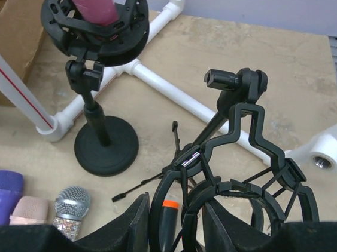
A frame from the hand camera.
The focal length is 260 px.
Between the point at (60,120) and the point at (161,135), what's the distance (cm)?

~17.3 cm

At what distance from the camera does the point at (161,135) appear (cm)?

~47.9 cm

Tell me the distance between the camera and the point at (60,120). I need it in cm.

~44.1 cm

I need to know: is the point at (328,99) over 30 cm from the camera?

yep

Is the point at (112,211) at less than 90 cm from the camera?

yep

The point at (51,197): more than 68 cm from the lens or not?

nope

